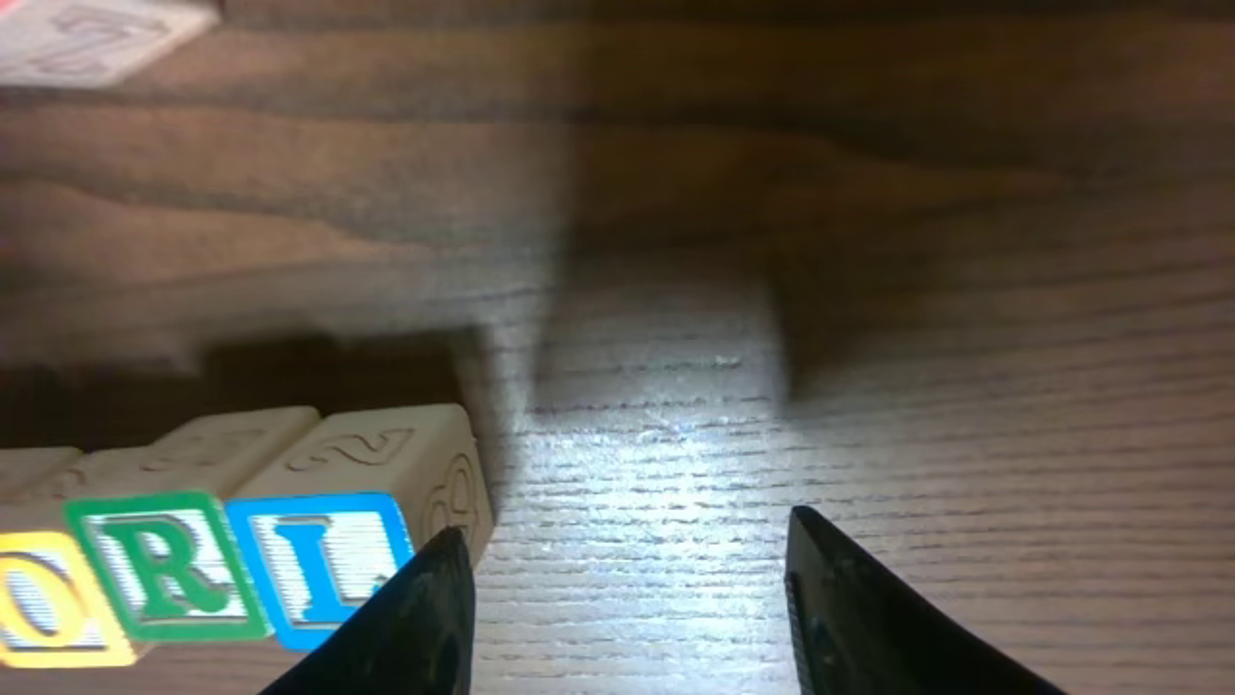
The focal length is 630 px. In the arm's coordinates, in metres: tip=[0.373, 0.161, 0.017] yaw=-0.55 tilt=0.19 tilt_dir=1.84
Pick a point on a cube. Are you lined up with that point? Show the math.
Cube: pixel (74, 45)
Spot straight below the gripper: (631, 485)
Gap right in the picture: about -0.081 m
Gap up in the picture: about 0.076 m
Picture right, in the arm's axes = (cos(yaw), sin(yaw)) = (cos(-0.55), sin(-0.55)) = (0.853, -0.523)
Picture up, in the arm's axes = (-sin(yaw), cos(yaw)) = (0.523, 0.853)
Move = gap right * picture right + gap up * picture up = -0.081 * (0.853, -0.523) + 0.076 * (0.523, 0.853) = (-0.029, 0.107) m
Target = tip + move = (0.373, 0.161) + (-0.029, 0.107) = (0.344, 0.268) m
Length of the move = sqrt((-0.029)^2 + 0.107^2) = 0.111 m
Lined up (within 0.02 m)? 0.111 >= 0.02, so no
